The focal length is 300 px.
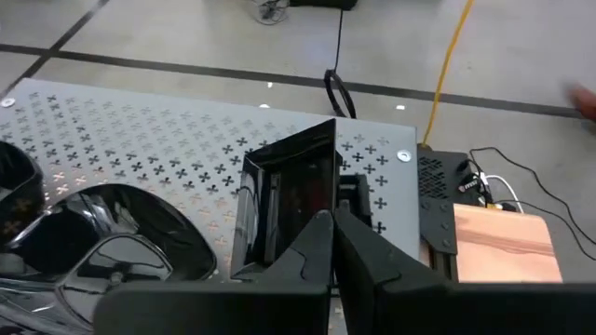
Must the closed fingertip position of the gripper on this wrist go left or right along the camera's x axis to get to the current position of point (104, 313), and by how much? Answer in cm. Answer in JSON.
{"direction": "left", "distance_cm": 3.4}

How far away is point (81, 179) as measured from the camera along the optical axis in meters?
0.198

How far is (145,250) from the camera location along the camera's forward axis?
15.3cm

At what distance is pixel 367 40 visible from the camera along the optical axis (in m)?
1.903

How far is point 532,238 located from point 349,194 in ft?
0.927

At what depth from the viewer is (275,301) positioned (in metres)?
0.035

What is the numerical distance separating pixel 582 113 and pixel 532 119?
273mm

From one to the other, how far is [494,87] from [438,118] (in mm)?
436

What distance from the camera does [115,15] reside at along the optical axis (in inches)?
83.04

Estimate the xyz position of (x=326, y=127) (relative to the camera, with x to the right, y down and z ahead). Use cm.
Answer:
(1.2, -1.9, 13.5)

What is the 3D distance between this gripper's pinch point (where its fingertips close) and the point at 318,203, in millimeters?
21

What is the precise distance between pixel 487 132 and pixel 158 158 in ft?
5.428

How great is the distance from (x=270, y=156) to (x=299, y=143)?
1.7cm

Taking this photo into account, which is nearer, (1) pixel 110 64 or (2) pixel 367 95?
(2) pixel 367 95

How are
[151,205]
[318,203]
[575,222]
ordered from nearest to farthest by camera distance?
1. [318,203]
2. [151,205]
3. [575,222]

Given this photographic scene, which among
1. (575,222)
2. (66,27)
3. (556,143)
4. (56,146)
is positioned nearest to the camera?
(56,146)

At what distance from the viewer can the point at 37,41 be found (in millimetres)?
1957

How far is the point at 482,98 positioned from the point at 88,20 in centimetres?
259.4

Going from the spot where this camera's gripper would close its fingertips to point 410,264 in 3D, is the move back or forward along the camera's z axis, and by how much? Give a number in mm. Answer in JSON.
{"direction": "back", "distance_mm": 44}

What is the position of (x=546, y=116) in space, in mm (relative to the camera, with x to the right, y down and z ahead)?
(1275, -275, 1543)

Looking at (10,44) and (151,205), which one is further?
(10,44)

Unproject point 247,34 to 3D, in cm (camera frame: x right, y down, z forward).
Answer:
(-33.9, -87.6, 195.0)

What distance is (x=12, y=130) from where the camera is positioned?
21.9 centimetres

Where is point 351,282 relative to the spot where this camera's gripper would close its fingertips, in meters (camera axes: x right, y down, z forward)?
(0.003, 0.011, -0.030)

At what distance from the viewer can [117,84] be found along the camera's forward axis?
1711 mm

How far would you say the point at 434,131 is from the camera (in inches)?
58.77
